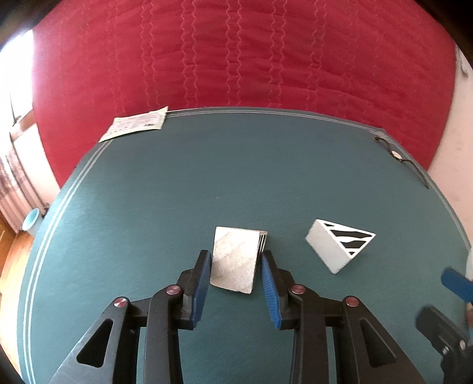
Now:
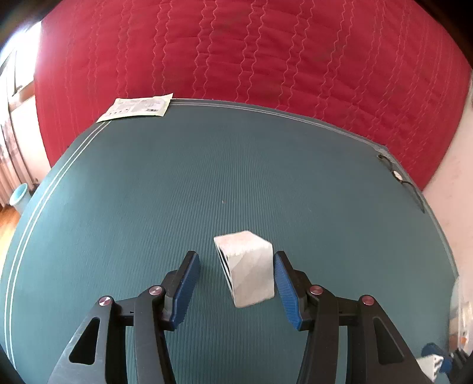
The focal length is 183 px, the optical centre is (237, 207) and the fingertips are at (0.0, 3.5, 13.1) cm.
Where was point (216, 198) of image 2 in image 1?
[215, 197]
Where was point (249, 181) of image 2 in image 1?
[245, 178]
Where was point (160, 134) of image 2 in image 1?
[159, 145]
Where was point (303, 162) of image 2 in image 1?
[296, 155]
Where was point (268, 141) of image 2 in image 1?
[261, 140]
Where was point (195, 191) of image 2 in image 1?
[195, 193]
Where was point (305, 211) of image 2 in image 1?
[301, 200]
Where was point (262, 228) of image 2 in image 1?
[260, 219]
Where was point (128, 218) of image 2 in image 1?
[136, 224]
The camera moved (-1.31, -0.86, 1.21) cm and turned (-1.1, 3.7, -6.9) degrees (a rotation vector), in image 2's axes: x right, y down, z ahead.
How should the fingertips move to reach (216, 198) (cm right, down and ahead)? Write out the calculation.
Same point in image 1: (215, 197)
Lens distortion: too large to triangulate
Depth ≈ 16.7 cm
Right of the camera = (x - centre x) * depth / focal length = (216 - 237) * 16.7 / 183 = -1.9 cm
Down from the camera = (y - centre y) * depth / focal length = (198 - 207) * 16.7 / 183 = -0.8 cm
From the fingertips = (right, down, depth) - fingertips = (-1.9, -0.8, 16.7) - (0.0, 3.5, 13.1) = (-1.9, -4.3, 3.6) cm
Between the fingers? no
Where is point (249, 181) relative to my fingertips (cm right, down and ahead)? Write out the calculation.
Same point in image 1: (245, 178)
Lens distortion: small
Without the rotation = (245, 178) rotated by (1.1, -3.7, 6.9) degrees = (237, 175)
Shift in x = 237 - 249 = -12 px
Pixels from centre = 237 - 237 = 0 px
Depth = (focal length * move right - pixels from centre * move ahead) / shift = (183 * (-1.31) - 0 * 1.21) / (-12) = (-239.73 - 0) / (-12) = -239.73 / (-12) = 20.0 cm
Right of the camera = (x - centre x) * depth / focal length = (249 - 237) * 20.0 / 183 = 1.3 cm
Down from the camera = (y - centre y) * depth / focal length = (181 - 207) * 20.0 / 183 = -2.8 cm
From the fingertips = (right, down, depth) - fingertips = (1.3, -2.8, 20.0) - (0.0, 3.5, 13.1) = (1.3, -6.3, 6.9) cm
Between the fingers? no
